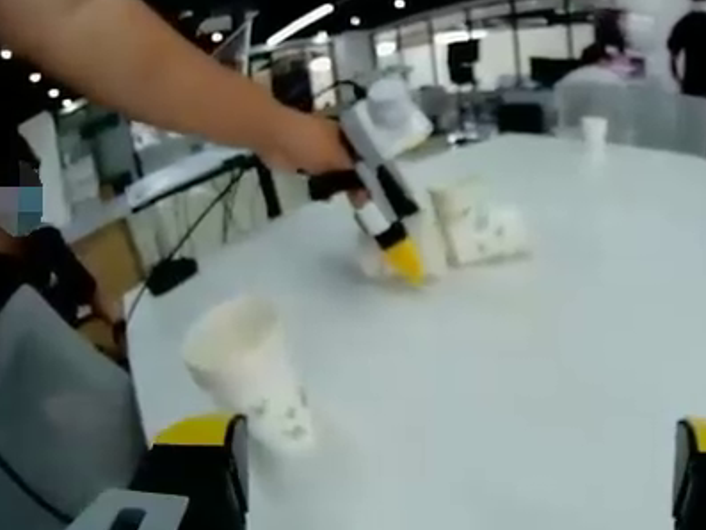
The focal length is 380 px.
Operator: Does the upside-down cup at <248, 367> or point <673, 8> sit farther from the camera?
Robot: Point <673, 8>, by depth.
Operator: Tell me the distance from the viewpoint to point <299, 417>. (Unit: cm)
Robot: Approximately 24.2 cm.
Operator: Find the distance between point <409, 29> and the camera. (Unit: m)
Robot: Looks like 4.903 m.
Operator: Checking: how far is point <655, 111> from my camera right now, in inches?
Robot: Close to 34.0 in.
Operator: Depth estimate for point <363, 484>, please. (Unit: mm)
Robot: It's roughly 213 mm from the lens.
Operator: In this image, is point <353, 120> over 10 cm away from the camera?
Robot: yep
